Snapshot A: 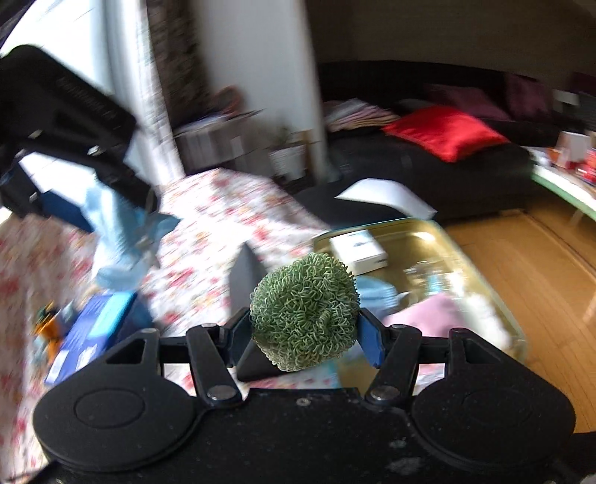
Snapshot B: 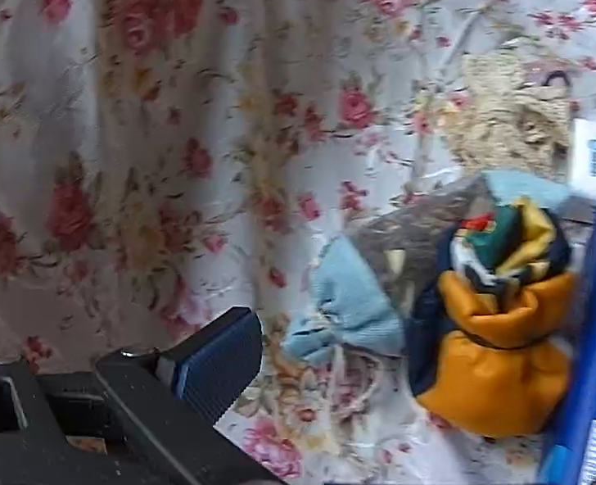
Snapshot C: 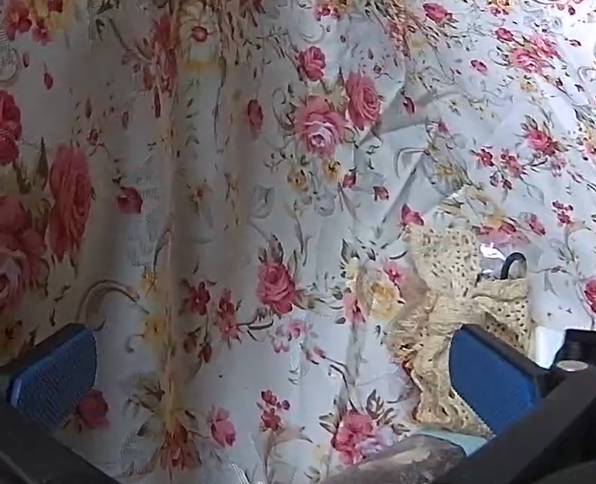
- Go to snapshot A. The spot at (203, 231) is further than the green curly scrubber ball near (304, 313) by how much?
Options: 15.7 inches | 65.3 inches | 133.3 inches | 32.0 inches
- 15.7 inches
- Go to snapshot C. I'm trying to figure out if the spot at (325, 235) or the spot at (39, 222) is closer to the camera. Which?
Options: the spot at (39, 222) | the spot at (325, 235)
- the spot at (39, 222)
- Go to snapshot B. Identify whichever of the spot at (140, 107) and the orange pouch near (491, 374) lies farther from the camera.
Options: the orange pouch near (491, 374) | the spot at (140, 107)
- the spot at (140, 107)
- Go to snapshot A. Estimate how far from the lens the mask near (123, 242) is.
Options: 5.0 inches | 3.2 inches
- 5.0 inches
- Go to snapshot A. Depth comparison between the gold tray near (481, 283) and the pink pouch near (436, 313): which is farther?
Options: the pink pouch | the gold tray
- the gold tray
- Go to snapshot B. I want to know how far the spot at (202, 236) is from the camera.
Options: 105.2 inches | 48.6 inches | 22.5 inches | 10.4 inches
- 10.4 inches
